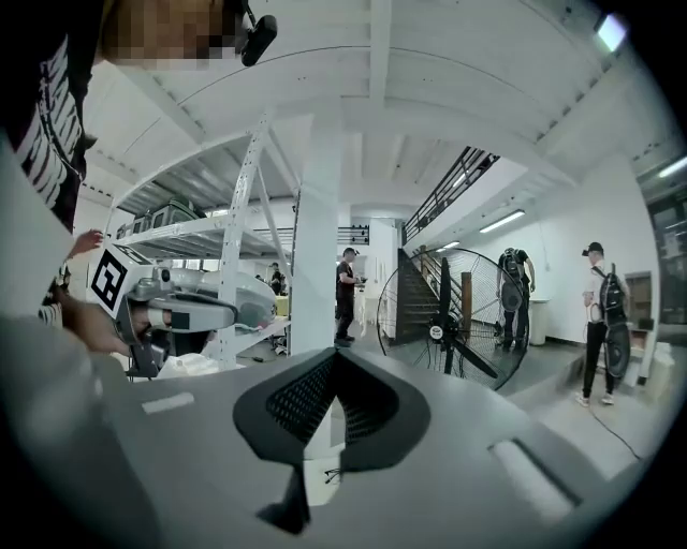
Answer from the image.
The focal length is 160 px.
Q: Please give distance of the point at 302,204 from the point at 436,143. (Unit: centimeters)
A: 542.3 centimeters
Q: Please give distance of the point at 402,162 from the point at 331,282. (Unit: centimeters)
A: 598.3 centimeters
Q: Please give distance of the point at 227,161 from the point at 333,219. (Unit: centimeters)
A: 67.5 centimeters
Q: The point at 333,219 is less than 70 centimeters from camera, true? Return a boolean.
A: false
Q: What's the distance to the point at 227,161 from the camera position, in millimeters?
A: 648 millimeters
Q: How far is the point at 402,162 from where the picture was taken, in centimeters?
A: 488.5 centimeters
